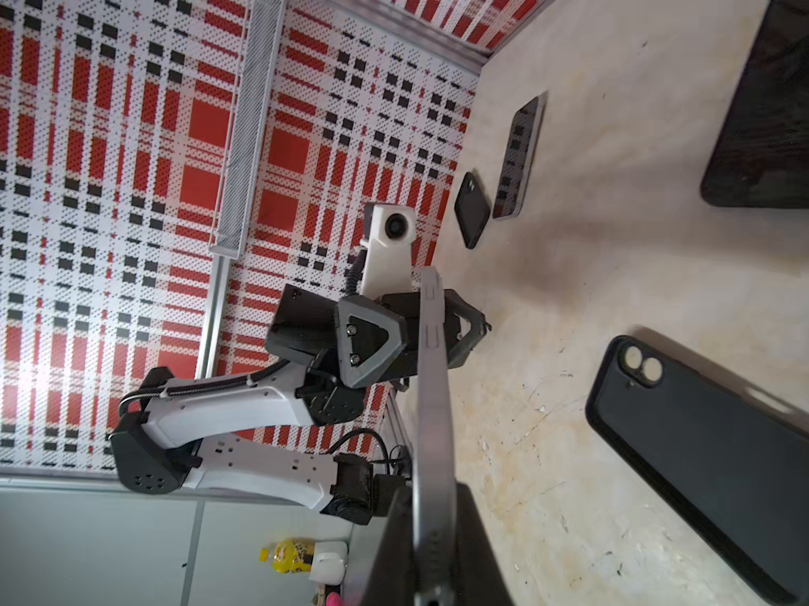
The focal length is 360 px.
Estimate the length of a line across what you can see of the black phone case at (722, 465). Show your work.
Real span ≈ 7.3 cm
Opposite edges: (688, 524), (757, 407)
Apparent span = √((757 − 688)² + (524 − 407)²) = 136 px
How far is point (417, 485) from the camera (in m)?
0.07
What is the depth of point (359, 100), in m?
0.75
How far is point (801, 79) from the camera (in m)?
0.19
